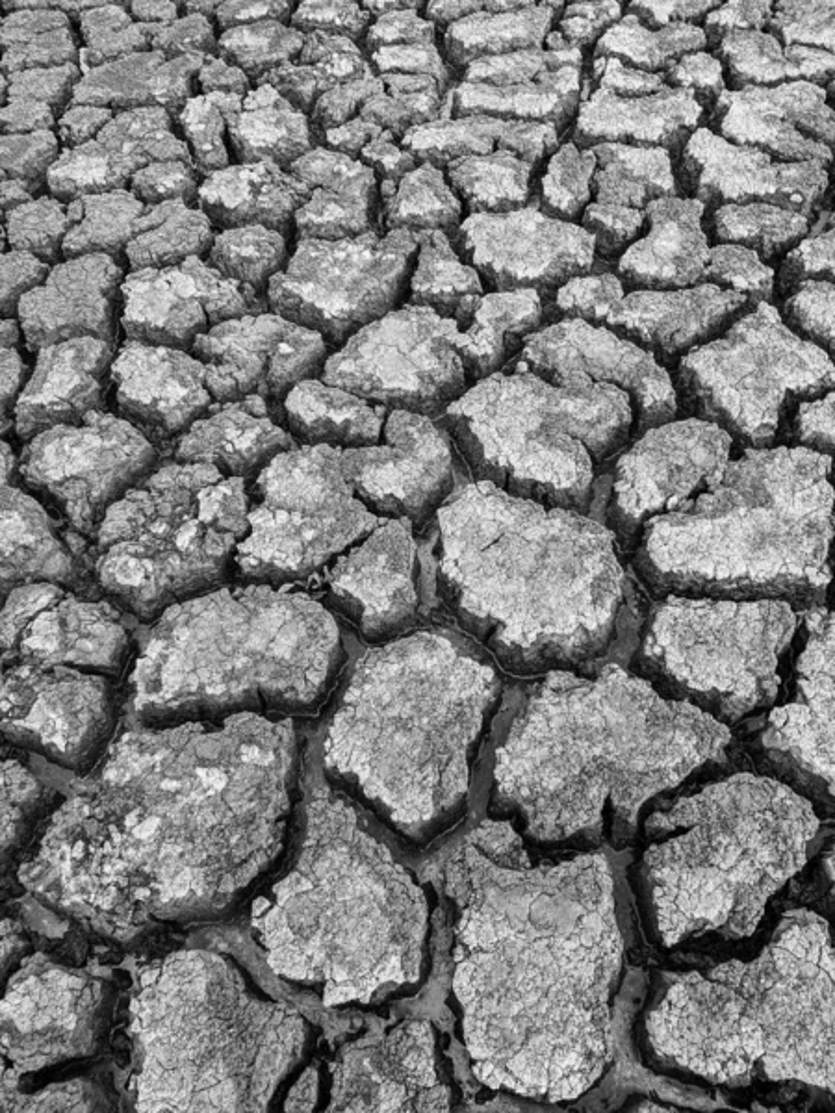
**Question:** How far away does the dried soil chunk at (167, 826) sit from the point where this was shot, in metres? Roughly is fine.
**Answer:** 1.07m

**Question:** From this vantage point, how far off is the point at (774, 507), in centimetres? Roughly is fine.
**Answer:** 122cm

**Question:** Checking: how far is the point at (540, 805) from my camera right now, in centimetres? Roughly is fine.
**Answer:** 108cm

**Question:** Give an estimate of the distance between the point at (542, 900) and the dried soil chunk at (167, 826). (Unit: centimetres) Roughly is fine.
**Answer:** 28cm

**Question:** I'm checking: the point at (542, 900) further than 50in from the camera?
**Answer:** No

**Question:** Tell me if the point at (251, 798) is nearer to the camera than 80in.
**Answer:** Yes

